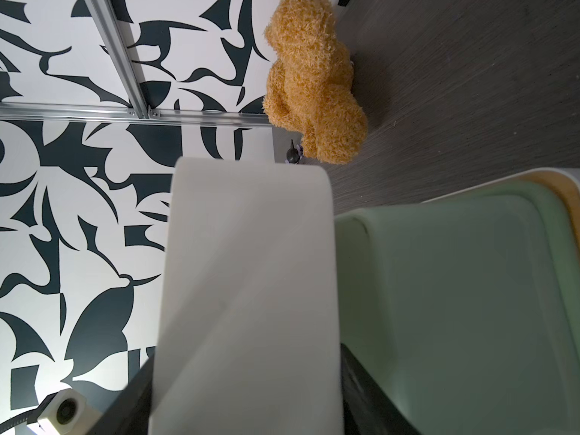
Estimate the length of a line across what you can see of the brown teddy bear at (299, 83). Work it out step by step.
Physical size ≈ 16.5 cm
Opposite edges: (266, 92), (352, 69)
Size in the image = √((352 − 266)² + (92 − 69)²) = 89 px
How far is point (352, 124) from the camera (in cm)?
32.9
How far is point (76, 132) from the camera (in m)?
0.735
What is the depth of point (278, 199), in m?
0.080
